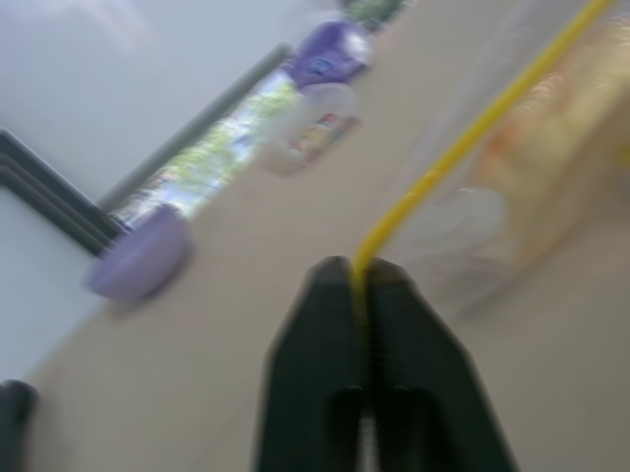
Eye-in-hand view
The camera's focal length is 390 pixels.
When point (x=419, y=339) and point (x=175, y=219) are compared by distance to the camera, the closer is point (x=419, y=339).
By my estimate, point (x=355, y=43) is 45.1 centimeters from the camera.
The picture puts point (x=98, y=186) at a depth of 70.1 centimeters.
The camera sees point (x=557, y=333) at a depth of 14.5 centimeters.
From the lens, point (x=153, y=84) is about 70.4 centimeters away.
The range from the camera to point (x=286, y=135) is 50.9 centimeters.
